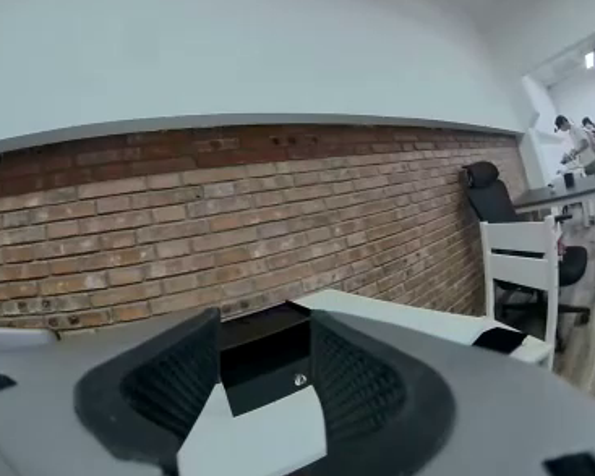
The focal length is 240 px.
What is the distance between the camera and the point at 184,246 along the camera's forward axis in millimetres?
752

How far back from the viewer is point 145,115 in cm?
57.5

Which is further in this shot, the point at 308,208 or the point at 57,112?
the point at 308,208

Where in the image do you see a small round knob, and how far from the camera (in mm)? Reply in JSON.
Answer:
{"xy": [299, 379], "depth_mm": 393}

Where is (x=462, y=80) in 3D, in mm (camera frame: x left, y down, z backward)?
(-1345, -1165, -1502)

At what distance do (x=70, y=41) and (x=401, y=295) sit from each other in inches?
67.50

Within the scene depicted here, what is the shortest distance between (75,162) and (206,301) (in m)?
0.652

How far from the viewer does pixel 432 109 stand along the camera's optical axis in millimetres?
1215

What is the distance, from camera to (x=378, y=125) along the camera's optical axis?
3.883 feet

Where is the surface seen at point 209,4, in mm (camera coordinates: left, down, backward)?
(332, -935, -666)

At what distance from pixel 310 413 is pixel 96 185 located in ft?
2.766

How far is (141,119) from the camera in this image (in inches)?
22.70

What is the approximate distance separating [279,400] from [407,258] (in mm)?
1012

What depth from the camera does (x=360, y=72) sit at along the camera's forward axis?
38.72 inches

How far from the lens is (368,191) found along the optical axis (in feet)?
3.652

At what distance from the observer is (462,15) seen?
6.494 feet

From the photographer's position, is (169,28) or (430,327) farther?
(169,28)

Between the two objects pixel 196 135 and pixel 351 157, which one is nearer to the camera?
pixel 196 135
